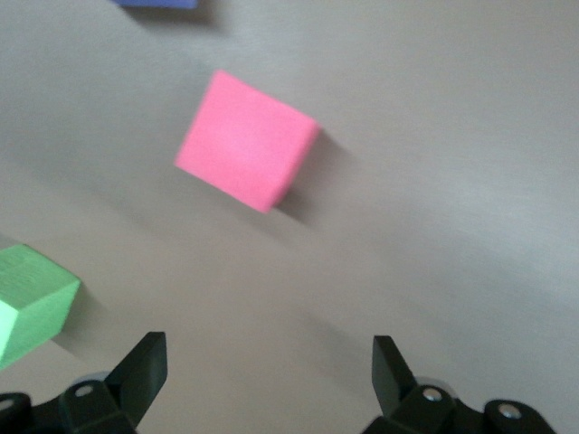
the loose red block seen at (246, 139) fingertip range (inches): 4.4
the green block seen at (32, 303) distance from fingertips (inches): 7.9
